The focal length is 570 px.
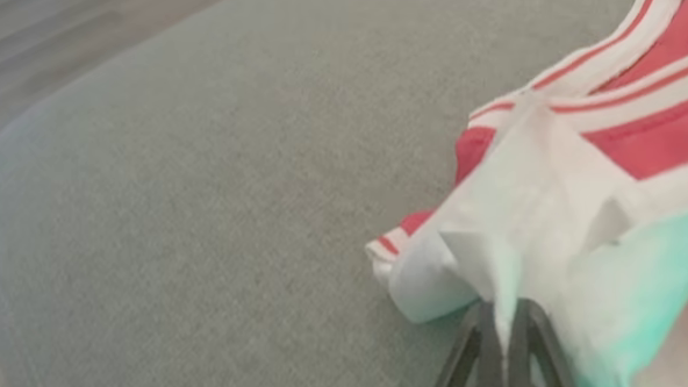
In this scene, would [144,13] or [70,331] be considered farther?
[144,13]

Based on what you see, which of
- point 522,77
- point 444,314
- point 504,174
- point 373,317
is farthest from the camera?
point 522,77

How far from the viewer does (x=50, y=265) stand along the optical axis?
298mm

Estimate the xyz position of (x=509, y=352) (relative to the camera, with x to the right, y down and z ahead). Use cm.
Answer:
(2.5, 2.4, 8.3)

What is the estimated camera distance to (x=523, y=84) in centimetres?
24.8

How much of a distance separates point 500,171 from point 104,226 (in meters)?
0.229

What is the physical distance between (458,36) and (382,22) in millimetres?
58

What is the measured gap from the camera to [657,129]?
0.610 ft

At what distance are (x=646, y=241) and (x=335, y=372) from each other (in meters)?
0.115

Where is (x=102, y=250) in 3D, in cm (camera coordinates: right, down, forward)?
(-10.4, 2.7, 28.8)

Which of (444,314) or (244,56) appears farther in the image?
(244,56)

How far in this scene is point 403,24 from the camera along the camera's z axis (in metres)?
0.331

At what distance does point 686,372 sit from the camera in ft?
0.308

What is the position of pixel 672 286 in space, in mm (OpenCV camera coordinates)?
(56, 15, 89)

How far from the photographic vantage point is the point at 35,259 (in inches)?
12.15

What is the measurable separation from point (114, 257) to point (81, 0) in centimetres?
188.9

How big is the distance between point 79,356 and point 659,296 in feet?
0.746

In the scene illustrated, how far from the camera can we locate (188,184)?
0.293 m

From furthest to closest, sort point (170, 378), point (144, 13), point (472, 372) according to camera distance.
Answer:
point (144, 13), point (170, 378), point (472, 372)

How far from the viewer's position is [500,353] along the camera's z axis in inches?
3.30

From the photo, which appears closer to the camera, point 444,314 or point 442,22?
point 444,314

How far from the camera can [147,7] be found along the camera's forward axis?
1.756 m

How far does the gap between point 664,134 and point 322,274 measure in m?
0.130
